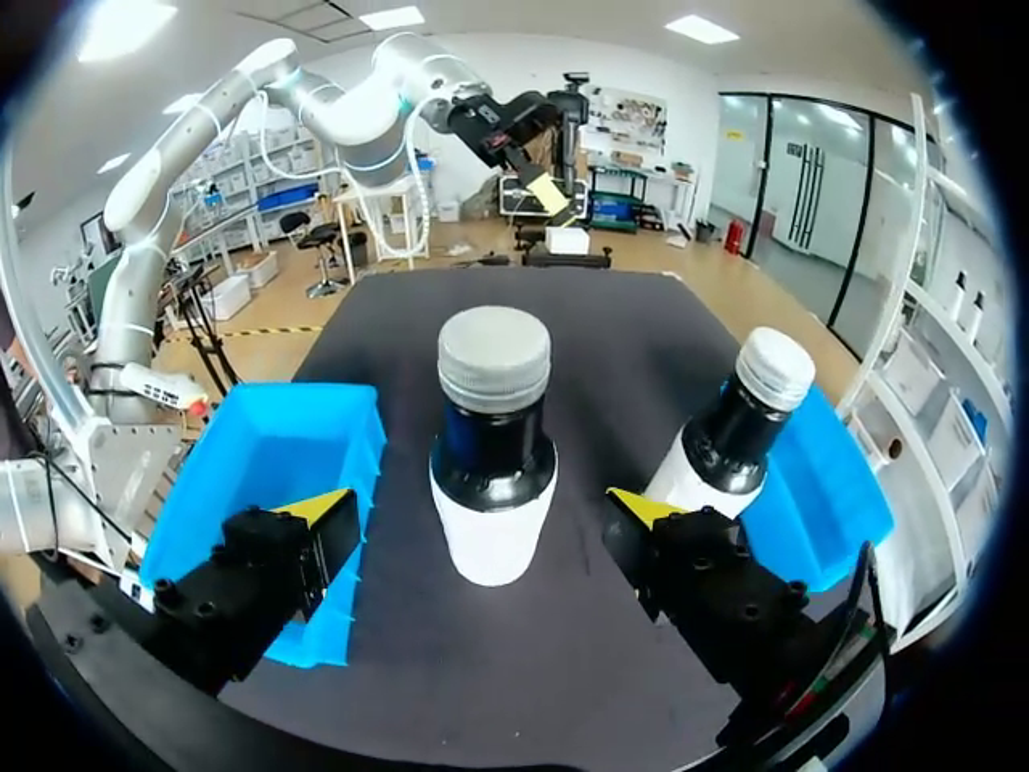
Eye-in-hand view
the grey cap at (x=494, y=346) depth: 11.2 centimetres
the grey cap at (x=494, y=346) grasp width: 3.7 centimetres
